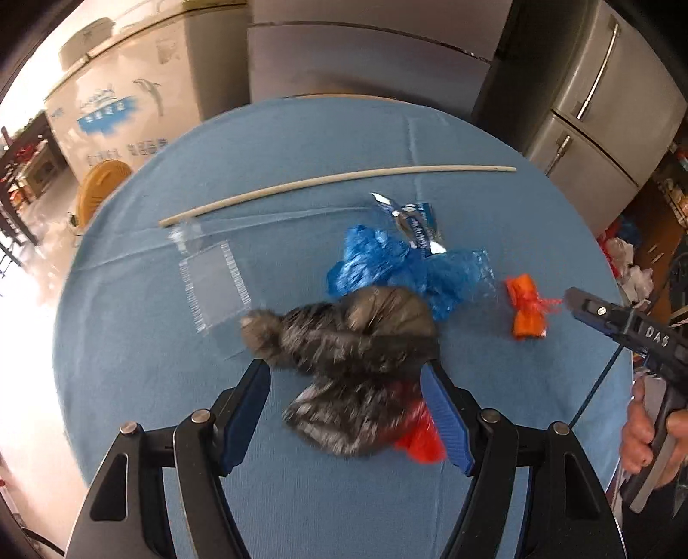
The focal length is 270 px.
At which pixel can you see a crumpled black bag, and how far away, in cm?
(357, 353), 13.2 cm

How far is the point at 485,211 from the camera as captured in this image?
0.996ft

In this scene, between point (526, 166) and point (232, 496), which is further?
point (526, 166)

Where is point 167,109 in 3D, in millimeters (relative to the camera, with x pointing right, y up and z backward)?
(-596, 631, -570)

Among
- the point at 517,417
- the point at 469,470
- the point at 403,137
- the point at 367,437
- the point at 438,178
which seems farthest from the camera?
the point at 403,137

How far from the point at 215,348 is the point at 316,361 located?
11.1 centimetres

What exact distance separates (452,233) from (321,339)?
21.7 cm

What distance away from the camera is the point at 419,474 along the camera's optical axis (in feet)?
0.536

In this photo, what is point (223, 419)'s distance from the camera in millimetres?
76

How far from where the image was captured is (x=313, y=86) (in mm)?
489

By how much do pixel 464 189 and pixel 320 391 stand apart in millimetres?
323

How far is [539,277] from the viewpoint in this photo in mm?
266

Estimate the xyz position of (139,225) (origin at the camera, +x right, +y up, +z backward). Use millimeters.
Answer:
(-252, 86, -243)

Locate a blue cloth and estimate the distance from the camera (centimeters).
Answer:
(301, 495), 15.4 centimeters

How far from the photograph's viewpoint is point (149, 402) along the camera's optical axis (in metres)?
0.168

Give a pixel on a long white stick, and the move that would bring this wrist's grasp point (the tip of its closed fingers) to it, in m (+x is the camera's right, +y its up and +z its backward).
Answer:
(334, 178), offset (-0.011, 0.174, -0.161)

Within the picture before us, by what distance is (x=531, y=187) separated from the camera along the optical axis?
1.202 feet

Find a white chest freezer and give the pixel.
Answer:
[129,99]

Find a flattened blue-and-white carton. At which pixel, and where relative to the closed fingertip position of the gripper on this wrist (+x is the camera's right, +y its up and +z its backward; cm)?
[417,224], offset (7.0, 10.2, -10.4)

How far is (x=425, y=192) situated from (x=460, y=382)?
228 millimetres

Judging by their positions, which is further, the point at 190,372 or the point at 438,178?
the point at 438,178

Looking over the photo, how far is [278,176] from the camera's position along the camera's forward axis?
291 millimetres

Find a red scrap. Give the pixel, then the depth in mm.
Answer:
(419, 434), 140 mm
